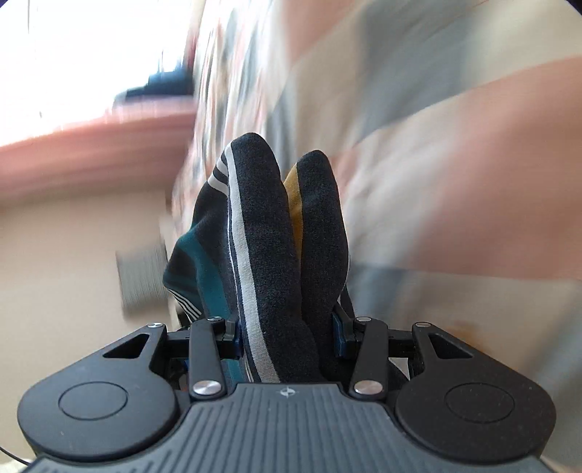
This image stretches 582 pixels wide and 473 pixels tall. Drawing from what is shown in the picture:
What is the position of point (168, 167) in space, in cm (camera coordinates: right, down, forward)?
(-100.5, -66.6, 200.8)

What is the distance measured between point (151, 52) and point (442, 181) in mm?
2391

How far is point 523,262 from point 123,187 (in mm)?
2464

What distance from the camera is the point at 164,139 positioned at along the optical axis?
1.73 metres

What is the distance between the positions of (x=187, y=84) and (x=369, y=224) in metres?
2.08

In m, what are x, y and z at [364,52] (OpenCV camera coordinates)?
(0.068, -0.180, 0.197)

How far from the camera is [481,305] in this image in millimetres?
136

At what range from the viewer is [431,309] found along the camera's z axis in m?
0.17

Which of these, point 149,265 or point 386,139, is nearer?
point 386,139

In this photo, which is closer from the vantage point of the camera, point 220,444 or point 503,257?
point 220,444

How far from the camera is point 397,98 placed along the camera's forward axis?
175mm

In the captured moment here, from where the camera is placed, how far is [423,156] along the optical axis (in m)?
0.16

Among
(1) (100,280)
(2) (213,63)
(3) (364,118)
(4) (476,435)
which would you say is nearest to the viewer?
(4) (476,435)

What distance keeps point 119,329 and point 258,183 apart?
1.82 metres

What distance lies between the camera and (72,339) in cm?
128.9

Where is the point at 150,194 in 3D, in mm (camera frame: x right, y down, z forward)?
(-1160, -450, 2018)

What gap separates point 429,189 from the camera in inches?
6.45

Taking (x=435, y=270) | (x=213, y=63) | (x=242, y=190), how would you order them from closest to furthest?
1. (x=242, y=190)
2. (x=435, y=270)
3. (x=213, y=63)

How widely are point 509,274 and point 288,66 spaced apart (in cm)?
34.6

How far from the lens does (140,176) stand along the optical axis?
1.98 meters

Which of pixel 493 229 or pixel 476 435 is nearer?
pixel 476 435

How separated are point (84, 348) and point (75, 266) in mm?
596

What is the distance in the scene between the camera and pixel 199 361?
6.9 cm
